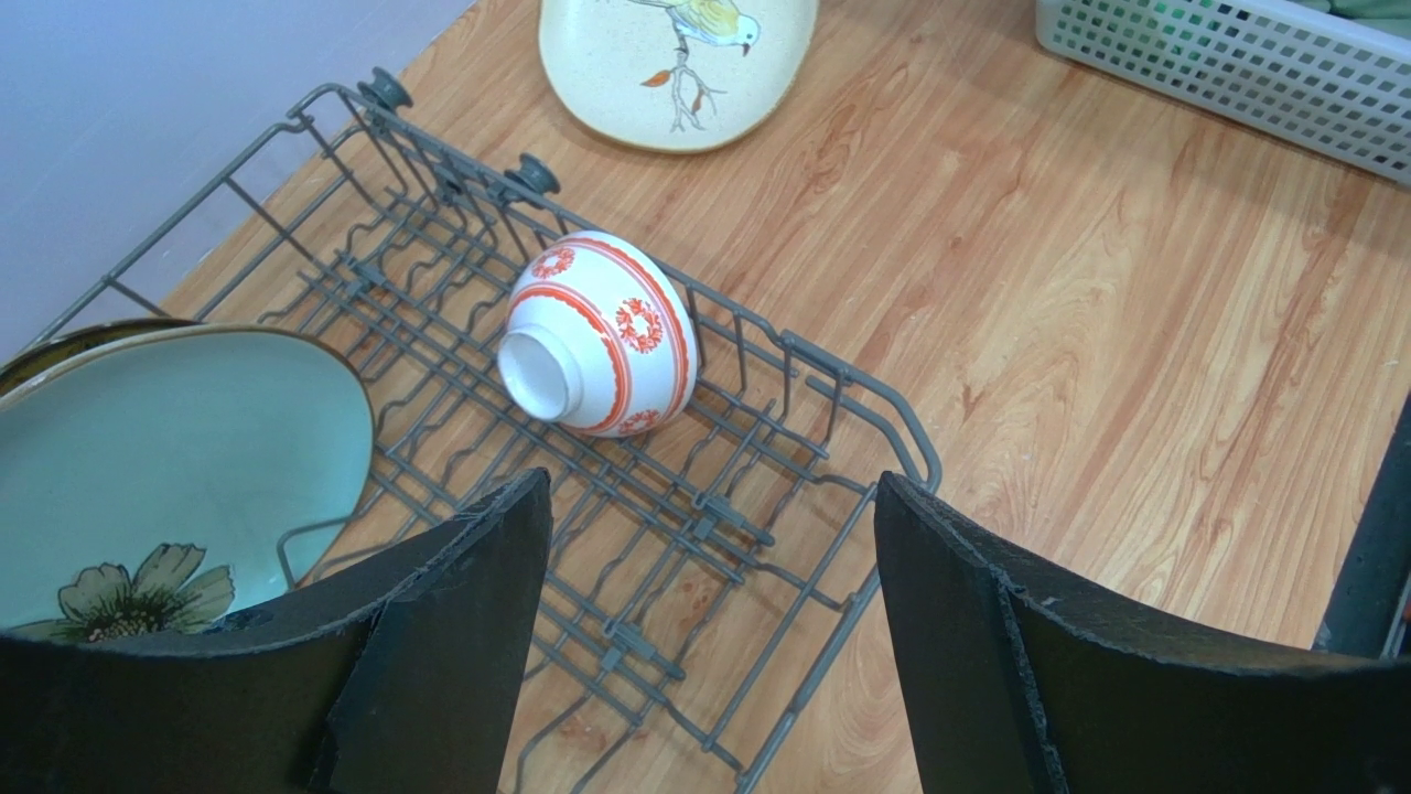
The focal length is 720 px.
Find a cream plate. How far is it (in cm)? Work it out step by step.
Position in the image: (658, 81)
Edges: (547, 76), (796, 76)
Size in the image = 796 - 547 = 249 px
True size ≈ 18.1 cm
Distance from the camera = focal length × true size / size in the image = 720 × 18.1 / 249 = 52.3 cm
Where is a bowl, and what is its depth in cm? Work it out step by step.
Position in the image: (595, 356)
Edges: (579, 432), (626, 242)
Size in the image = √((626 - 579)² + (432 - 242)²) = 196 px
True size ≈ 10.0 cm
Distance from the camera = focal length × true size / size in the image = 720 × 10.0 / 196 = 36.7 cm
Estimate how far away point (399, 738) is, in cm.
7.7
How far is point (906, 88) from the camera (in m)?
0.517
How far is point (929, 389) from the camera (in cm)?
42.6
